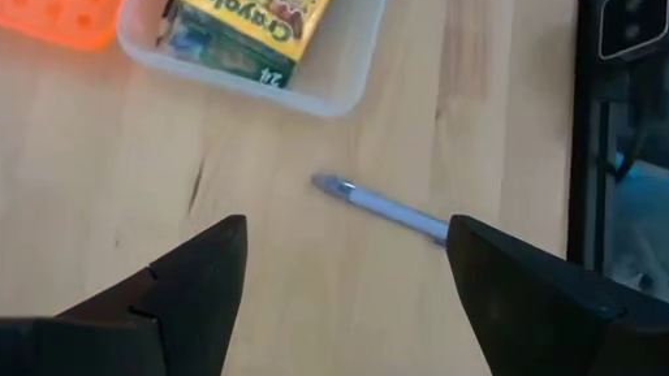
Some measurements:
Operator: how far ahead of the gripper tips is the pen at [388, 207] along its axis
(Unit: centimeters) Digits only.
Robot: 12.5
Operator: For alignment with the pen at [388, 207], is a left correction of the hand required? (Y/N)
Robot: N
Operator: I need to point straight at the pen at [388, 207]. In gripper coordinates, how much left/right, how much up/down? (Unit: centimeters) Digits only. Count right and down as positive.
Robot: [3.7, 5.0]
